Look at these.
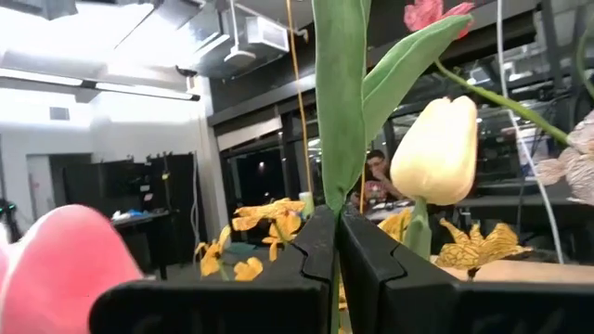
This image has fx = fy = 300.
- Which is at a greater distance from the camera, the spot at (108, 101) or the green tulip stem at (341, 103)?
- the spot at (108, 101)
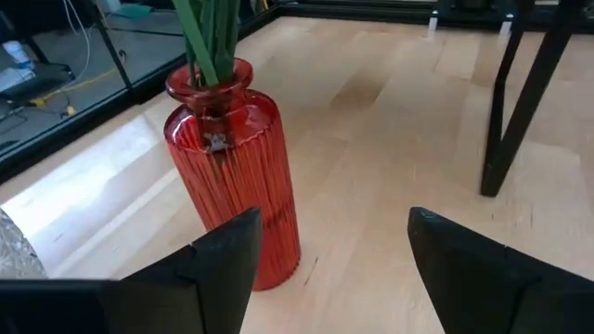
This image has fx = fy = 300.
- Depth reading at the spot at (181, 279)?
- 0.06 m
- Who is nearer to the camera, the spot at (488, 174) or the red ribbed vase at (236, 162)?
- the red ribbed vase at (236, 162)
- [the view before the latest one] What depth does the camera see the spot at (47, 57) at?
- 2.95 m
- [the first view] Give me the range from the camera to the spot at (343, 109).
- 0.10 m
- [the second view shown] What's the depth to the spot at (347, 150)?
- 0.29 m
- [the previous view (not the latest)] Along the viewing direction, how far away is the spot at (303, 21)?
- 3.39 m
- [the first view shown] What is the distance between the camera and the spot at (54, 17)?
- 2.30 m
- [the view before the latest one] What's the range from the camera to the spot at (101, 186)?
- 2.69 m
